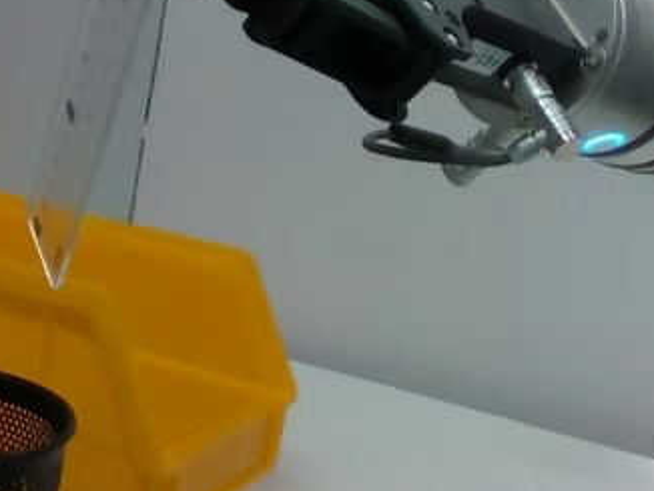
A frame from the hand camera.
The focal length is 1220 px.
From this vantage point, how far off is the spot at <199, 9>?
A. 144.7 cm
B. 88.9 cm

B

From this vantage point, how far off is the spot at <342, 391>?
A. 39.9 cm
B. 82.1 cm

B

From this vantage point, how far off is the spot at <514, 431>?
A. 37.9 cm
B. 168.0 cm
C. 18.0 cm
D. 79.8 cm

D

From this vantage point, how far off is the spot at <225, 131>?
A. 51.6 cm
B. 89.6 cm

B

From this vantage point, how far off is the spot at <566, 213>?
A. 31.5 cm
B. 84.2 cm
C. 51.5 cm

B

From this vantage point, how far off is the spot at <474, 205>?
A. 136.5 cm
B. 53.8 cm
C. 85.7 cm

C

